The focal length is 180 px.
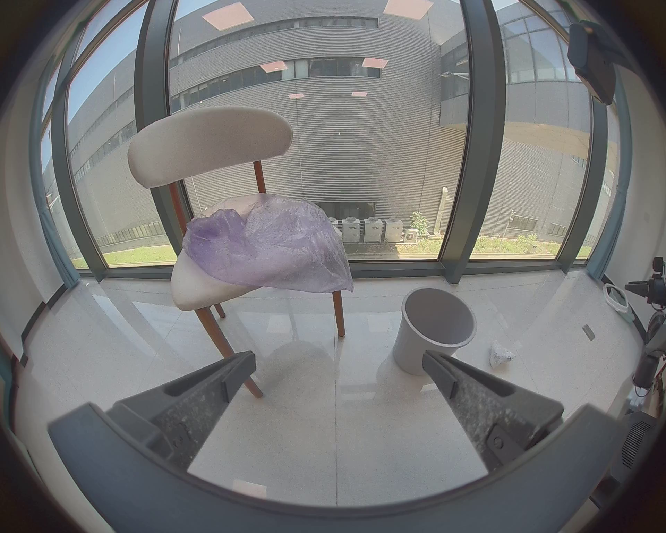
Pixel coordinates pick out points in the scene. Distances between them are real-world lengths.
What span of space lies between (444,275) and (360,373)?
730 millimetres

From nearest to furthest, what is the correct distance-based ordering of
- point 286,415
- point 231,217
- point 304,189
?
point 231,217 < point 286,415 < point 304,189

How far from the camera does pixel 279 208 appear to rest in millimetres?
450

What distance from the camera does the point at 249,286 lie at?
27.5 cm

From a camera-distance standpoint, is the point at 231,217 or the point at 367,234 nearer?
the point at 231,217

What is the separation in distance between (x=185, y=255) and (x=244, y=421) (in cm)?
49.8

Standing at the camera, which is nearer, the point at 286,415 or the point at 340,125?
the point at 286,415

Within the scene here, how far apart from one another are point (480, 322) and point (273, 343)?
90.2 cm

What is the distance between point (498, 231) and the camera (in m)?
0.873

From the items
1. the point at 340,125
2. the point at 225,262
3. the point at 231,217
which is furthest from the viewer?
the point at 340,125

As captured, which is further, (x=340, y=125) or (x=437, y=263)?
(x=437, y=263)

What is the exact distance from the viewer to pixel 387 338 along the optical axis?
646 mm

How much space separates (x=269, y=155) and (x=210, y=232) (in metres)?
0.355

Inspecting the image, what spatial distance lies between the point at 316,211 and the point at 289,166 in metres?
0.448

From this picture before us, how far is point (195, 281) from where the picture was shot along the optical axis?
0.265m

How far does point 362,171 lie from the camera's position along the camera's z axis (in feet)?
2.479

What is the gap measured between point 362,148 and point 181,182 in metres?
0.912

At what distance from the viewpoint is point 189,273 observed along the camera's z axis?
273 millimetres

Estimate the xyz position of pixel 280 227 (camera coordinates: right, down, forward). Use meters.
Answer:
(-0.116, -0.086, 0.383)

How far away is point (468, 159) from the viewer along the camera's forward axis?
24.58 inches

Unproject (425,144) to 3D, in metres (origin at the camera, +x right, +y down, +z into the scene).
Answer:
(0.421, -0.551, 0.667)

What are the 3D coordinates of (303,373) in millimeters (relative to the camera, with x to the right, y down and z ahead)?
(-98, 357, 542)

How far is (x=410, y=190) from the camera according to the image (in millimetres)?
793
